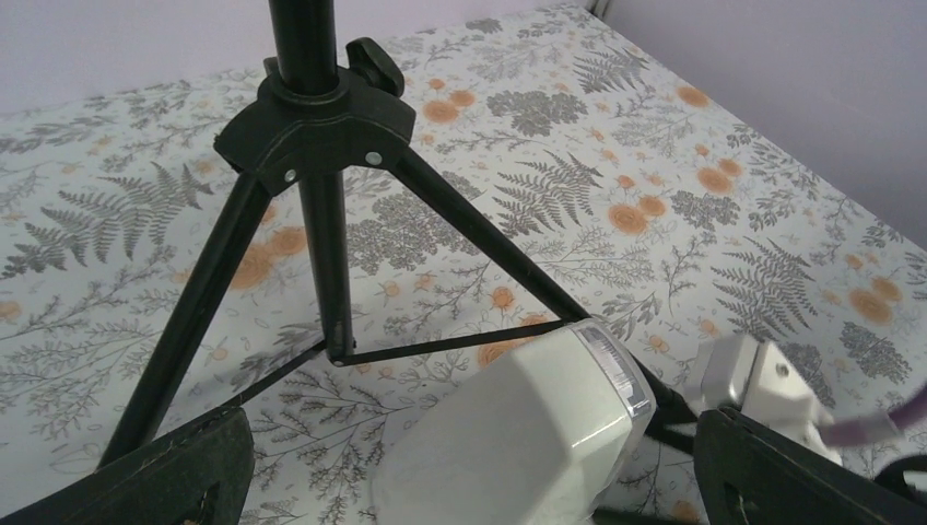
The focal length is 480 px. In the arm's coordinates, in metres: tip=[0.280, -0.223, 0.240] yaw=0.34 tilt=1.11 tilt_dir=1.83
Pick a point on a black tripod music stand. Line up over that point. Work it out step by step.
Black tripod music stand: at (326, 123)
Spot straight below the gripper: below the image
Gap right in the image ≈ -0.049 m
Gap up in the image ≈ 0.103 m
Image right, in the arm's axes = (cos(yaw), sin(yaw)) = (cos(0.34), sin(0.34)) = (0.943, 0.333)
Image up, in the arm's axes = (-sin(yaw), cos(yaw)) = (-0.333, 0.943)
Move = gap right × image right + gap up × image up = -0.049 × (0.943, 0.333) + 0.103 × (-0.333, 0.943) = (-0.081, 0.081) m
Goal = tip + move = (0.280, -0.223) + (-0.081, 0.081) = (0.199, -0.142) m
Distance to move = √((-0.081)² + 0.081²) = 0.115 m
Already lined up (within 0.02 m)? 0.115 ≥ 0.02, so no
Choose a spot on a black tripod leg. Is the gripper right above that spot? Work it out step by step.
Black tripod leg: at (249, 199)
Spot straight below the gripper: below the image
Gap right in the image ≈ -0.073 m
Gap up in the image ≈ 0.084 m
Image right, in the arm's axes = (cos(yaw), sin(yaw)) = (cos(0.34), sin(0.34)) = (0.943, 0.333)
Image up, in the arm's axes = (-sin(yaw), cos(yaw)) = (-0.333, 0.943)
Move = gap right × image right + gap up × image up = -0.073 × (0.943, 0.333) + 0.084 × (-0.333, 0.943) = (-0.097, 0.055) m
Goal = tip + move = (0.280, -0.223) + (-0.097, 0.055) = (0.183, -0.168) m
Distance to move = √((-0.097)² + 0.055²) = 0.112 m
Lined up (within 0.02 m)? 0.112 ≥ 0.02, so no
